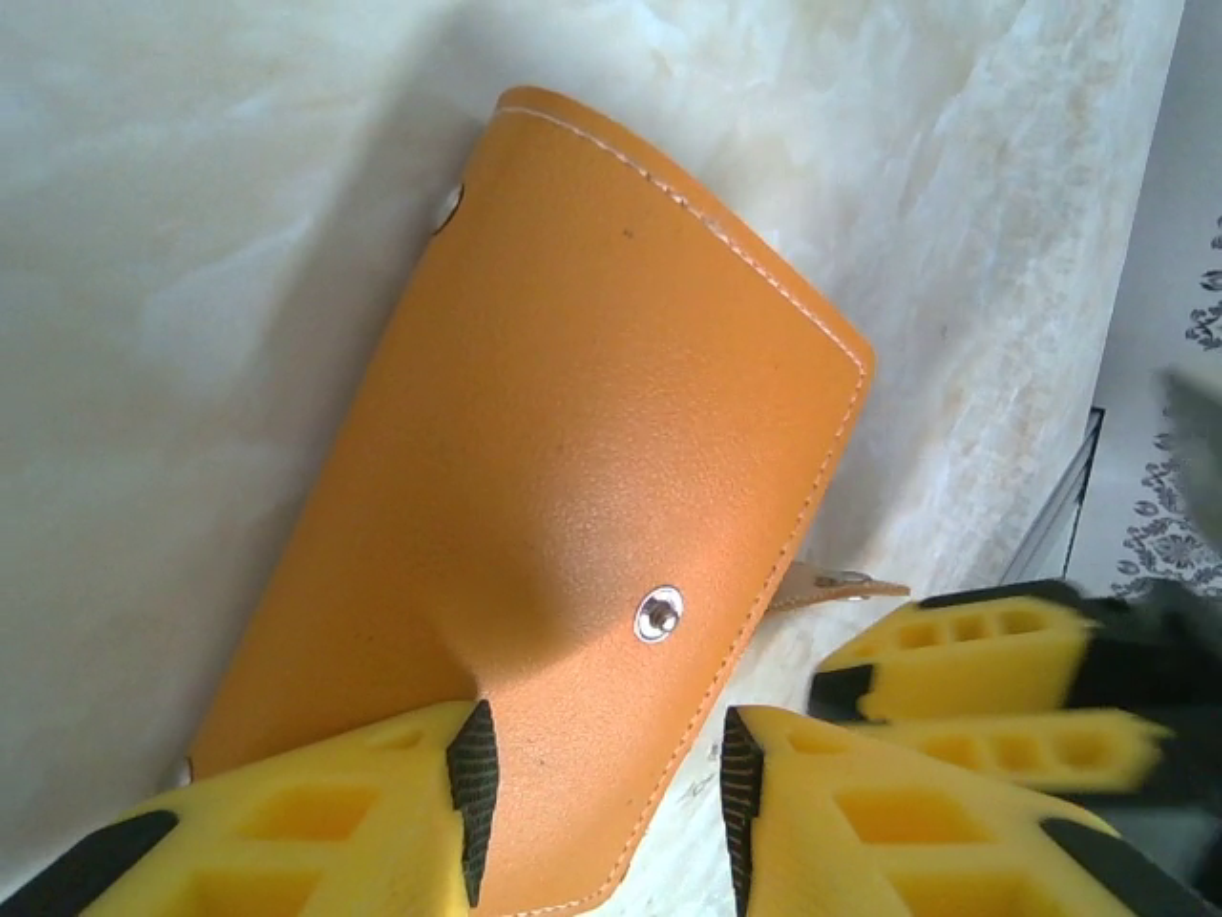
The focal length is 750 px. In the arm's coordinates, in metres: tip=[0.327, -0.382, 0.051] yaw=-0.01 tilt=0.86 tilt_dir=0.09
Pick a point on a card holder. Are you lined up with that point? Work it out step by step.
Card holder: at (573, 440)
Where the gripper would land if lowered straight down: (561, 712)
Error right in the picture ≈ 0.004 m
Error up in the picture ≈ 0.037 m
Picture right, in the arm's axes = (cos(yaw), sin(yaw)) = (cos(-0.01), sin(-0.01)) = (1.000, -0.010)
Picture up, in the arm's axes = (-sin(yaw), cos(yaw)) = (0.010, 1.000)
Move = error right * picture right + error up * picture up = 0.004 * (1.000, -0.010) + 0.037 * (0.010, 1.000) = (0.004, 0.037) m
Goal = tip + move = (0.327, -0.382) + (0.004, 0.037) = (0.331, -0.345) m
Distance to move = sqrt(0.004^2 + 0.037^2) = 0.037 m
Lined up (within 0.02 m)? 0.037 >= 0.02, so no
